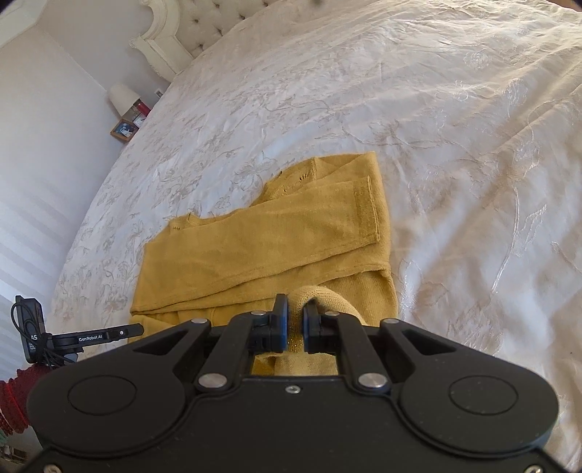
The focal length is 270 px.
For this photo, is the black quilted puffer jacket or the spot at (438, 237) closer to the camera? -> Not in frame.
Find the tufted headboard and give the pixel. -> (189, 32)
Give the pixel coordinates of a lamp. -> (125, 96)
